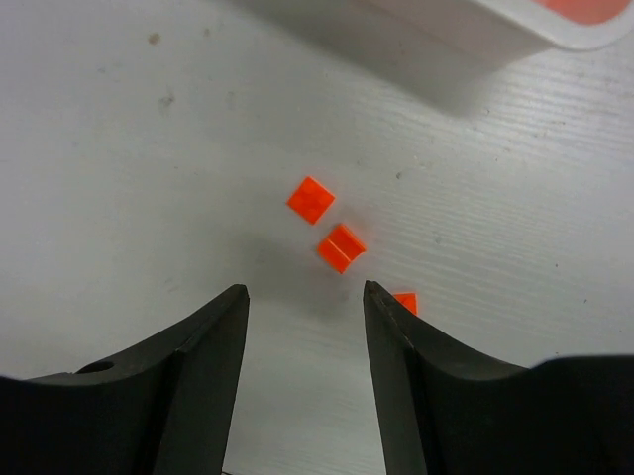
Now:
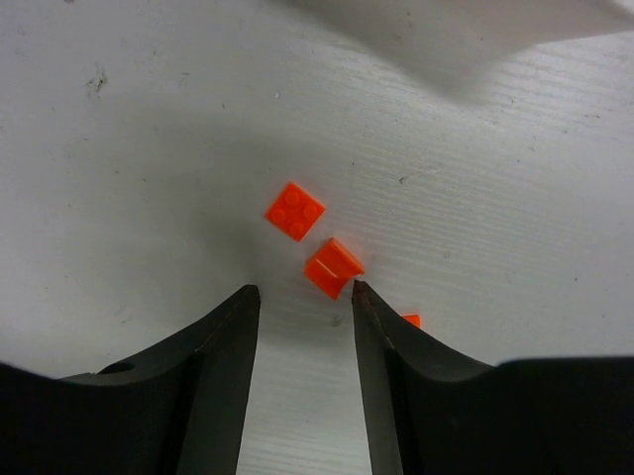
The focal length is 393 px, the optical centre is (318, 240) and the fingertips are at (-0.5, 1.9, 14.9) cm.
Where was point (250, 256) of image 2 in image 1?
[273, 236]
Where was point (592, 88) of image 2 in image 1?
[556, 100]
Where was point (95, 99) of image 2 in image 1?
[164, 112]
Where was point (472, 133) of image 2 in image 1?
[456, 137]
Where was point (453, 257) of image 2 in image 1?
[444, 242]
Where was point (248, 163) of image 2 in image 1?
[275, 161]
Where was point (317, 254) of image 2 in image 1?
[328, 235]
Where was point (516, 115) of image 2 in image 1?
[493, 122]
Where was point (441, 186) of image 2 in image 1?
[431, 181]
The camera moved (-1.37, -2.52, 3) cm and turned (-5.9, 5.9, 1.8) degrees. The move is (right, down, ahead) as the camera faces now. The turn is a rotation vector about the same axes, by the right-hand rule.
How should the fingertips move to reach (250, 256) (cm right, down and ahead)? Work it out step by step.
Match in image 1: (273, 236)
Lens distortion: small
Corrected for the turn = (273, 236) rotated by (5.9, -5.9, -1.8) degrees = (230, 197)
Shift in y = 197 - 256 = -59 px
Pixels from centre = 197 - 240 = -43 px
Depth = (focal length * move down - pixels from centre * move ahead) / shift = (393 * (-2.52) - (-43) * 3) / (-59) = (-990.36 - (-129)) / (-59) = -861.36 / (-59) = 14.6 cm
Right of the camera = (x - centre x) * depth / focal length = (250 - 318) * 14.6 / 393 = -2.5 cm
Down from the camera = (y - centre y) * depth / focal length = (256 - 240) * 14.6 / 393 = 0.6 cm
Offset = (right, down, depth) - fingertips = (-2.5, 0.6, 14.6) - (-0.5, 1.9, 14.9) = (-2.0, -1.3, -0.3) cm
Between the fingers? maybe
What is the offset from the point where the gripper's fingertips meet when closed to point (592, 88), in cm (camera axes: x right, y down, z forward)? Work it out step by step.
Match in image 1: (556, 100)
Lens distortion: small
Corrected for the turn = (556, 100) rotated by (5.9, -5.9, -1.8) degrees = (507, 55)
Shift in x = 507 - 592 = -85 px
Pixels from centre = 507 - 318 = 189 px
Depth = (focal length * move right - pixels from centre * move ahead) / shift = (393 * (-1.37) - 189 * 3) / (-85) = (-538.41 - 567) / (-85) = -1105.41 / (-85) = 13.0 cm
Right of the camera ~ 9.2 cm
Down from the camera ~ -5.1 cm
Offset = (right, down, depth) - fingertips = (9.2, -5.1, 13.0) - (-0.5, 1.9, 14.9) = (9.7, -7.0, -1.9) cm
Between the fingers? no
